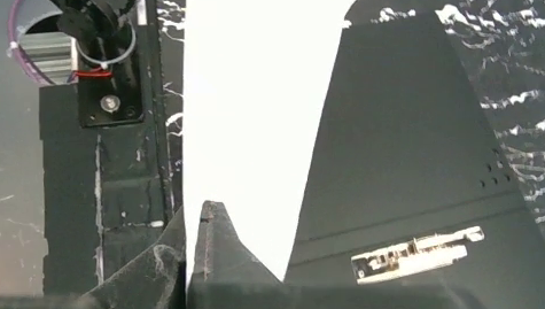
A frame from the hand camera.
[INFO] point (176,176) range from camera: 51.1 cm
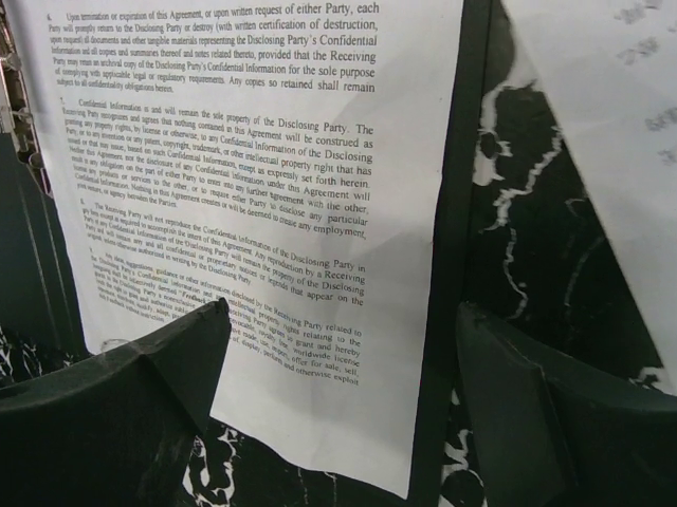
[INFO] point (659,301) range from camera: 11.8 cm
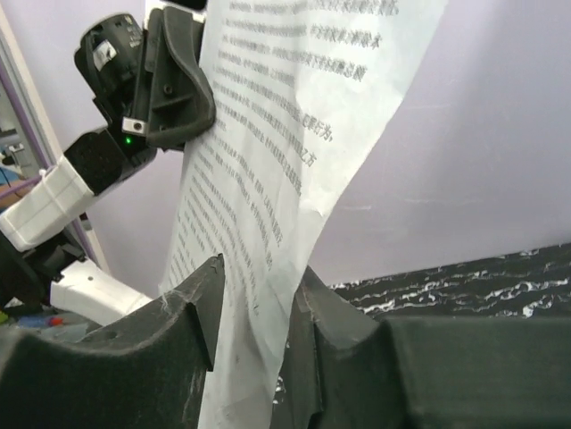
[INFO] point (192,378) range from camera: 9.9 cm
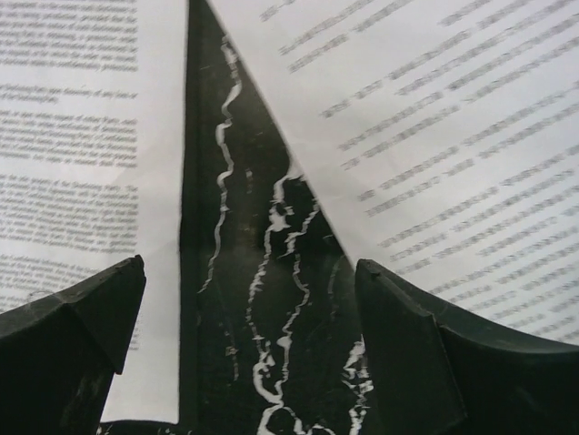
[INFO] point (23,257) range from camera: 21.6 cm
